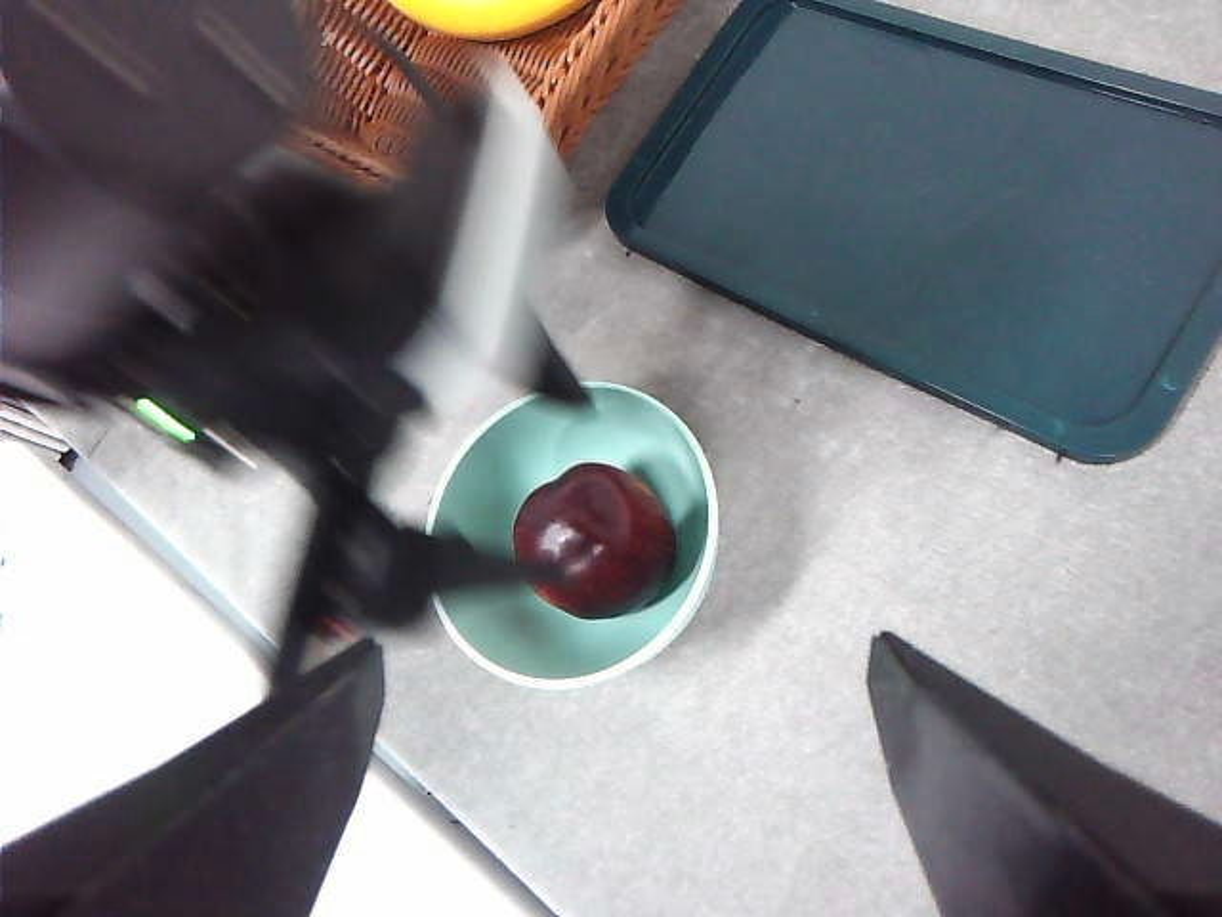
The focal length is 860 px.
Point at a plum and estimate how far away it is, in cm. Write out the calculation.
Location: (594, 541)
Endpoints: (558, 477), (634, 608)
Size in the image = sqrt((634 - 558)^2 + (608 - 477)^2) = 151 px
Physical size ≈ 5.9 cm
Depth = focal length * physical size / size in the image = 860 * 5.9 / 151 = 33.6 cm
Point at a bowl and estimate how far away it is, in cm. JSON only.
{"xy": [482, 633], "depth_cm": 33.9}
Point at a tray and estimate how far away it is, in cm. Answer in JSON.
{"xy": [955, 213], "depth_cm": 37.4}
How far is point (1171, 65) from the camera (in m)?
0.367
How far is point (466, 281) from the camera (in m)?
0.167
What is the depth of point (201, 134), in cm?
14.4
